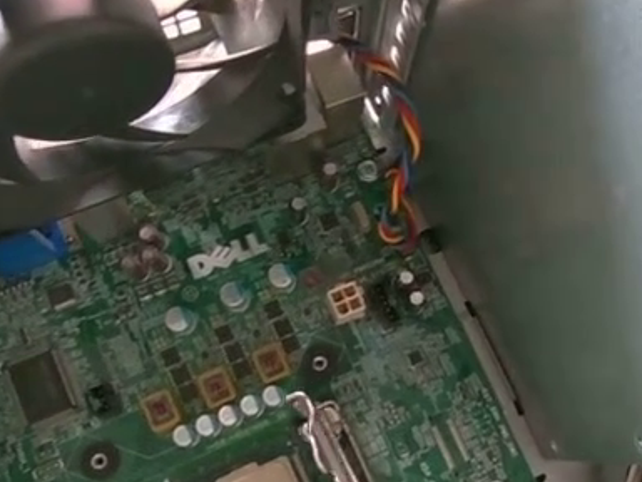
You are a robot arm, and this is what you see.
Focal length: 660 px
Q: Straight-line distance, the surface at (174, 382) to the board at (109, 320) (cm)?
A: 3.0 centimetres
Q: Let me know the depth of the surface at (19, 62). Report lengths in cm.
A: 12.4 centimetres
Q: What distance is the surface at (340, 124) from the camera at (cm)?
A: 22.9 centimetres
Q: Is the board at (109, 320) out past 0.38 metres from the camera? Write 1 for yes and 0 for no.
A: 0
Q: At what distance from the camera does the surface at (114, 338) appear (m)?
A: 0.221 metres
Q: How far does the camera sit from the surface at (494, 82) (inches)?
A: 6.2 inches
